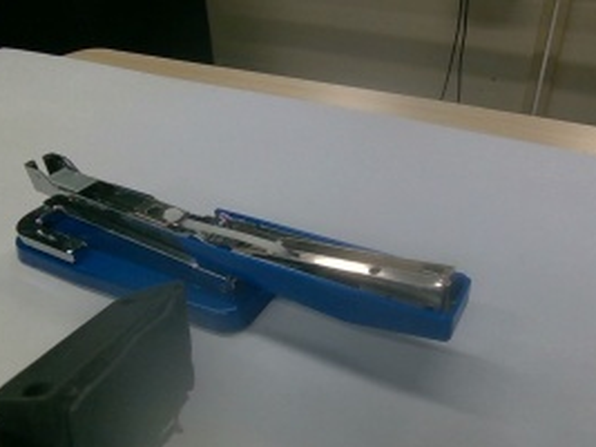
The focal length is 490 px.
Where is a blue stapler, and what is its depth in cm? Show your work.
Pixel: (106, 238)
Edge pixels: (218, 329), (250, 217)
Size in the image = √((250 − 218)² + (329 − 217)²) = 116 px
Real size ≈ 4.7 cm
Distance from the camera = focal length × real size / size in the image = 490 × 4.7 / 116 = 19.9 cm
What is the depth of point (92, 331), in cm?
7.3
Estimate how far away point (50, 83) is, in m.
0.419
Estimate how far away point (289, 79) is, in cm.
49.3
